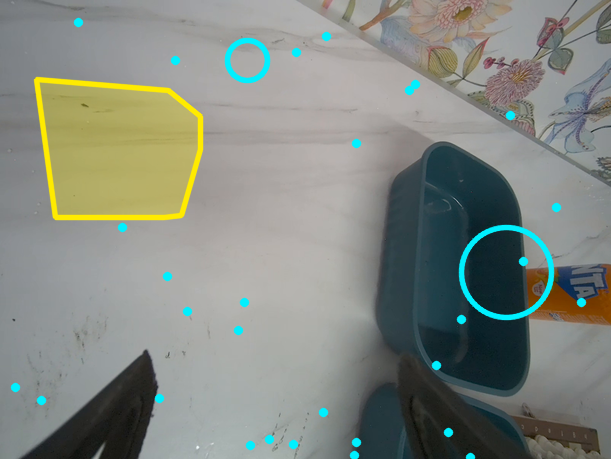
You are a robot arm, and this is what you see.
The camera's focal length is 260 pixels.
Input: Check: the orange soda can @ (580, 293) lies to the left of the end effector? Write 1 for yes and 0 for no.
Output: 0
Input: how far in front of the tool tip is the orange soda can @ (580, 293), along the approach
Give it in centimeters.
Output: 17.1 cm
